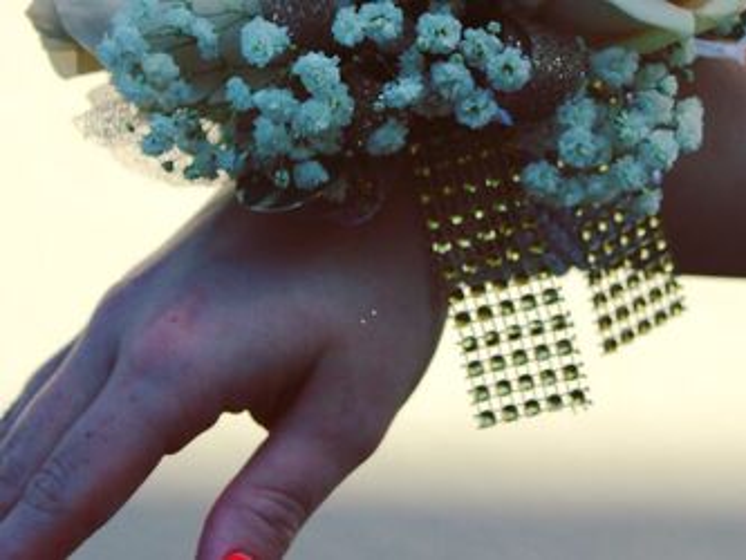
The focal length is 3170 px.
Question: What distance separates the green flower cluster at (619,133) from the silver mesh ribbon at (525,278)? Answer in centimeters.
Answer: Approximately 4.3 cm.

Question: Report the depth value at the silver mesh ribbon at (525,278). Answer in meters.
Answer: About 0.713 m.

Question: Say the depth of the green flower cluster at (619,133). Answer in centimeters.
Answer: It's 69.3 cm away.

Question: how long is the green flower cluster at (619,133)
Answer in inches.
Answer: Roughly 1.7 in.

